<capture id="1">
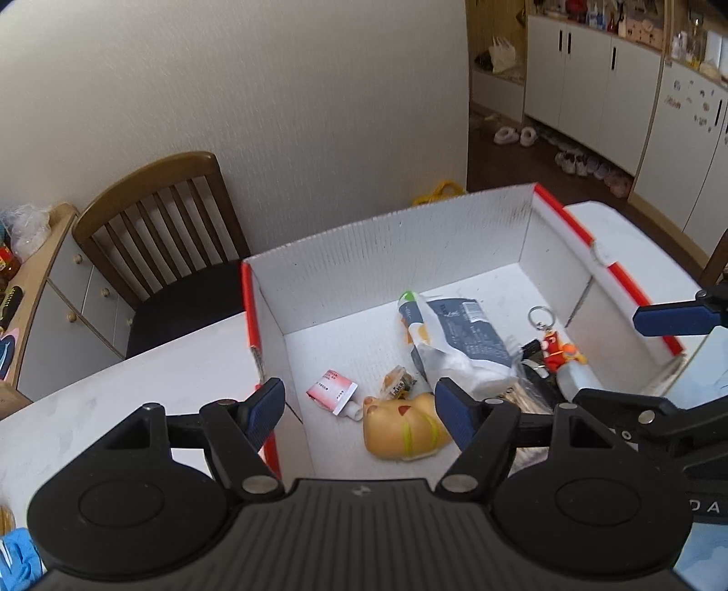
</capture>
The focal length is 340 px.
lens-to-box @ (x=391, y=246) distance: 0.299 meters
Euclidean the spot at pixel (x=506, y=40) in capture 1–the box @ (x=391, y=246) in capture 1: 2.759 meters
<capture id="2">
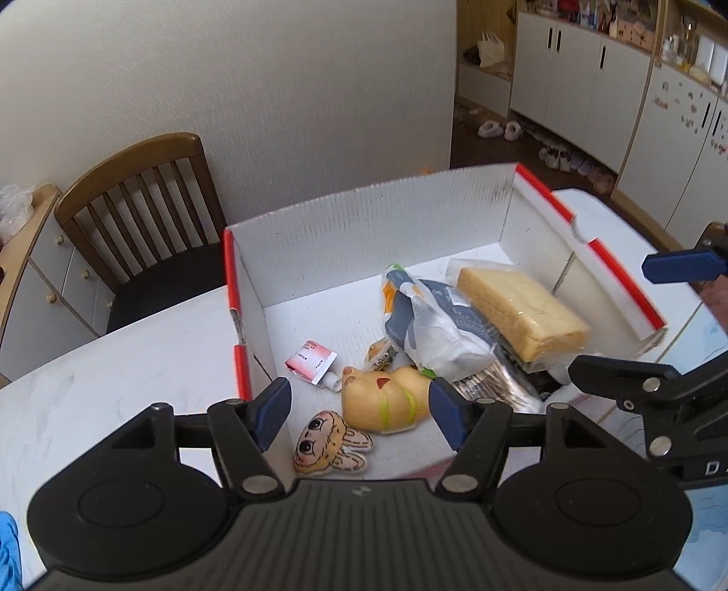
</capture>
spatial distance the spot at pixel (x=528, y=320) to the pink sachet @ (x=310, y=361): 0.173 meters
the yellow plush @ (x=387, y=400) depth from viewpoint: 0.229 meters
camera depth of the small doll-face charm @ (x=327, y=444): 0.225 meters
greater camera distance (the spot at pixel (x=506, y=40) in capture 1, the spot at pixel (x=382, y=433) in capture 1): The spot at pixel (x=506, y=40) in capture 1
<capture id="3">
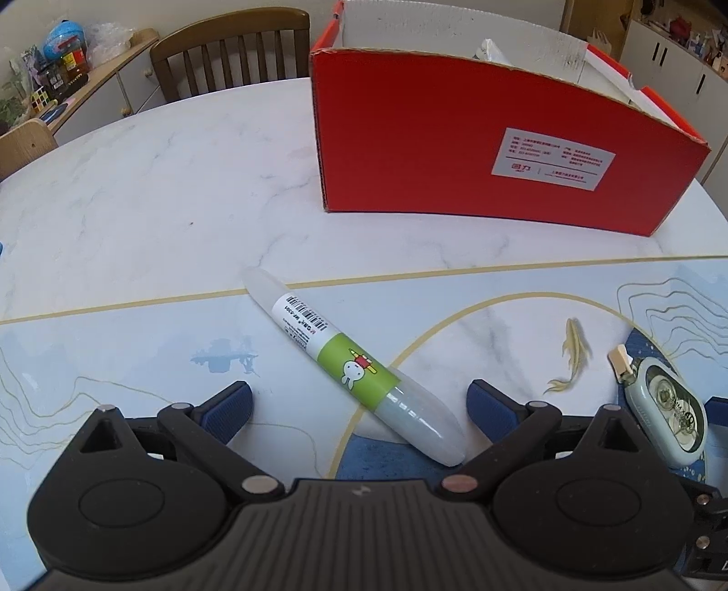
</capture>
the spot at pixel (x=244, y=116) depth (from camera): 0.301 meters
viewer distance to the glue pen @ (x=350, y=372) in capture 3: 0.146 meters
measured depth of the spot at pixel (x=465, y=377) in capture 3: 0.162 meters
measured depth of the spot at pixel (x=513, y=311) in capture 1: 0.328 meters
